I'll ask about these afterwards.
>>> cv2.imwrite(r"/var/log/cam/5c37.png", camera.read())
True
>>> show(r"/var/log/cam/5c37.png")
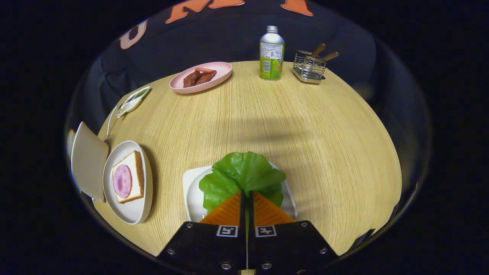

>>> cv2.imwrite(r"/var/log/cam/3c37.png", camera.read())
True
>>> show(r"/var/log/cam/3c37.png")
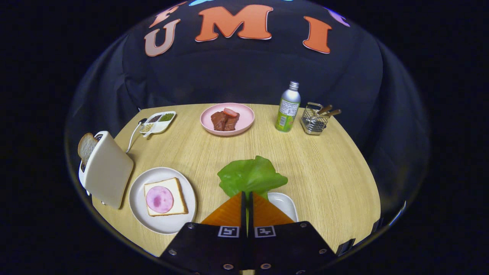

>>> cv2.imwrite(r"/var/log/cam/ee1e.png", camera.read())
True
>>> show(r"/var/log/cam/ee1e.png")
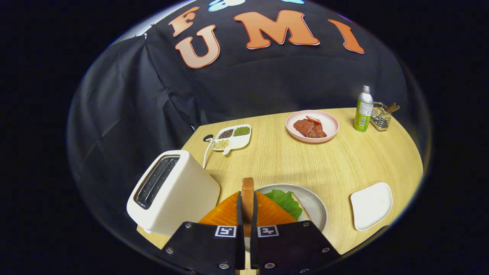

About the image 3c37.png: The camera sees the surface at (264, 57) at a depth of 456 millimeters.
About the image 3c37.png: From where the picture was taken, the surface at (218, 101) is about 689 millimeters away.
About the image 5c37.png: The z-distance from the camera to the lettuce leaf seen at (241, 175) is 147 millimeters.
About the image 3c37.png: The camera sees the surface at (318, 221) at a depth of 192 millimeters.
